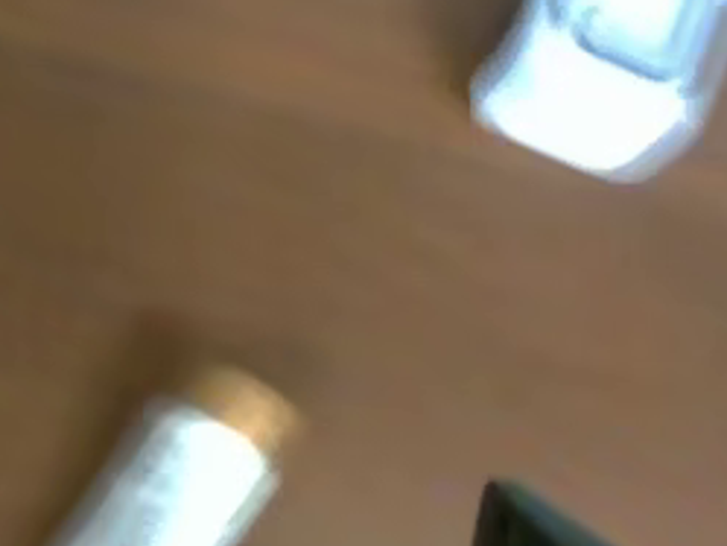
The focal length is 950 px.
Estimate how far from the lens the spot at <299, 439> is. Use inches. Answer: It's about 18 inches away.
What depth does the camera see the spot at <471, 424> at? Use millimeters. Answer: The depth is 503 millimeters.
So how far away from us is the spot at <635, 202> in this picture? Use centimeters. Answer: Maybe 58 centimeters.
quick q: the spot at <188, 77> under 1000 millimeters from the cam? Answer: yes
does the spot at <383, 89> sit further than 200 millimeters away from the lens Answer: yes
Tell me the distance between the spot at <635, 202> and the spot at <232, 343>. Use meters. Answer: 0.25 meters or so.
